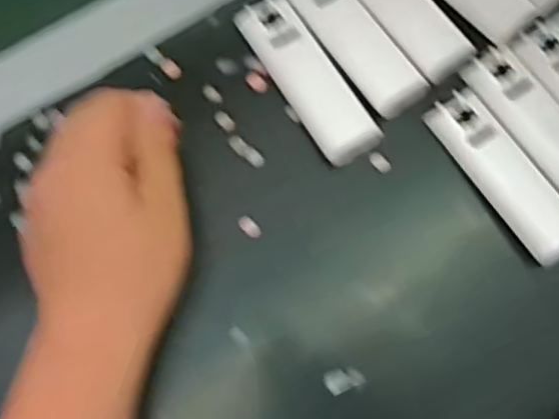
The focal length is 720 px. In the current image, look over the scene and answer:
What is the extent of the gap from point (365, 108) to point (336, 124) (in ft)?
0.065

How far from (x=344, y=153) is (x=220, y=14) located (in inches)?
4.51

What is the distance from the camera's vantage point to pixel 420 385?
773 mm

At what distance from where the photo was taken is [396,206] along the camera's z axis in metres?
0.768

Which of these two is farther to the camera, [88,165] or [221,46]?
[221,46]

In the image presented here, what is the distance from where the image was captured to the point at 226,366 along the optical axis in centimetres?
75.1

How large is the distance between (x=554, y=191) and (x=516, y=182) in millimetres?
21

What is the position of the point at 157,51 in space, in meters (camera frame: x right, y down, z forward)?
(-0.072, -0.094, 0.425)

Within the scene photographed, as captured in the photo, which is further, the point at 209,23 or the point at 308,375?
the point at 308,375

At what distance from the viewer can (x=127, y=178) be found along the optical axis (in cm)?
34.0

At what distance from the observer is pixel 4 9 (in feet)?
2.287

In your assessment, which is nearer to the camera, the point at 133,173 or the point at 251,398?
the point at 133,173

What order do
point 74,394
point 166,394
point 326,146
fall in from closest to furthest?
point 74,394
point 326,146
point 166,394

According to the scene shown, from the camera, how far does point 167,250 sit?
0.349 meters

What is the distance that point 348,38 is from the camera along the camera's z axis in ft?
1.365

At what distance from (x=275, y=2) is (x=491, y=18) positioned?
0.417ft

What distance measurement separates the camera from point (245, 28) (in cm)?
42.1

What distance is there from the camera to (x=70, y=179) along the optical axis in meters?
0.341

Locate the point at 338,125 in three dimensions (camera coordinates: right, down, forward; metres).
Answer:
(0.033, -0.047, 0.401)

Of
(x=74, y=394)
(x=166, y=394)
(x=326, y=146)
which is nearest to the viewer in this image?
(x=74, y=394)

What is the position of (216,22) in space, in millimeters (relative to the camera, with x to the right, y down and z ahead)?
(-37, -112, 427)

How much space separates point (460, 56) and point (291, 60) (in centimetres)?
9.8

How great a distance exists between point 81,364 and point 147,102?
12.8 centimetres
